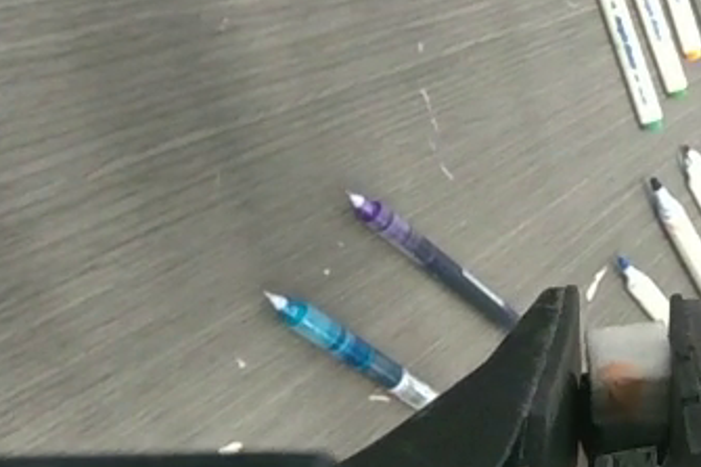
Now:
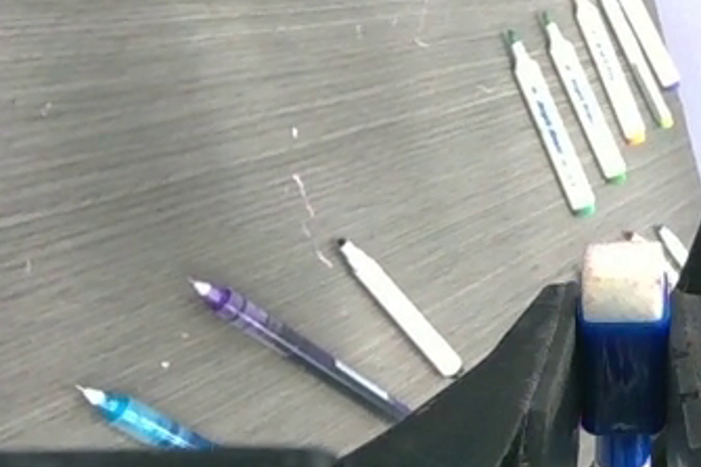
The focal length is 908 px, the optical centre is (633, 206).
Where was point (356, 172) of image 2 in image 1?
[470, 87]
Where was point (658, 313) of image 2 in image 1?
moved
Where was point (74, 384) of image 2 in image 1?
[259, 289]
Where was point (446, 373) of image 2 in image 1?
[545, 281]
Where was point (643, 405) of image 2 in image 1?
moved
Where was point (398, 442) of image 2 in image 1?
on the gripper
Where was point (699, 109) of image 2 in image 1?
out of view
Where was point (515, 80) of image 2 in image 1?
out of view
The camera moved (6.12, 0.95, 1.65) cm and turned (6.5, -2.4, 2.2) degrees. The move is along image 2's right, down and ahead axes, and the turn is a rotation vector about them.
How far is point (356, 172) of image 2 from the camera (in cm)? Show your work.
Match in image 1: (470, 87)
Lens distortion: small
Corrected for the turn = (470, 87) rotated by (-6.5, 2.4, -2.2) degrees = (508, 197)
Shift in x = 508 - 356 = 152 px
Pixels from centre = 508 - 633 = -125 px
Depth = (focal length * move right - pixels from centre * move ahead) / shift = (908 * 6.12 - (-125) * 1.65) / 152 = (5556.96 - (-206.25)) / 152 = 5763.21 / 152 = 37.9 cm
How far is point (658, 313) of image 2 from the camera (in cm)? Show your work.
Match in image 1: it moved, so can't triangulate
Depth ~ 12.6 cm
